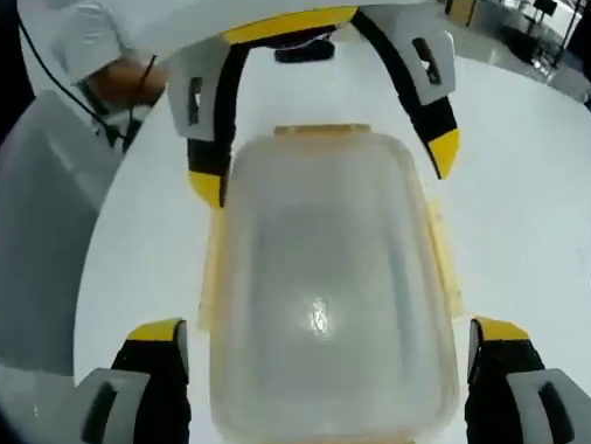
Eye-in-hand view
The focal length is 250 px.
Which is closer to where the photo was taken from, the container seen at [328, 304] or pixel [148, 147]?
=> The container seen at [328, 304].
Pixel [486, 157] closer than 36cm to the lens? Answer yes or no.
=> Yes.
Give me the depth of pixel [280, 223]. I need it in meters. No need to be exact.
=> 0.20m.
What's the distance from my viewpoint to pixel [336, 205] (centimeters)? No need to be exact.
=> 20cm.
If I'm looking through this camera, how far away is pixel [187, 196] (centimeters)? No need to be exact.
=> 23cm.
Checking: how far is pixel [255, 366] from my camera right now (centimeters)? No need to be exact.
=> 16cm.
